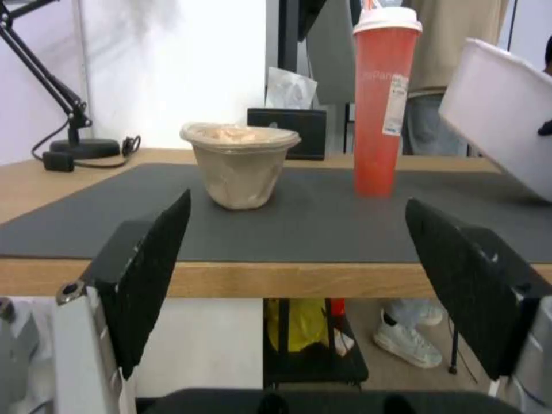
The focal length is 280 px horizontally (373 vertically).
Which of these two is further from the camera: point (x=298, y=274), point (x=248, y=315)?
point (x=248, y=315)

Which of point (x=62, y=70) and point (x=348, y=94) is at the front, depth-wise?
point (x=62, y=70)

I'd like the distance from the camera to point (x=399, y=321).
136.9 cm

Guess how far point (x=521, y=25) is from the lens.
254.1 cm

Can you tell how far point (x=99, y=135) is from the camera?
86.2 cm

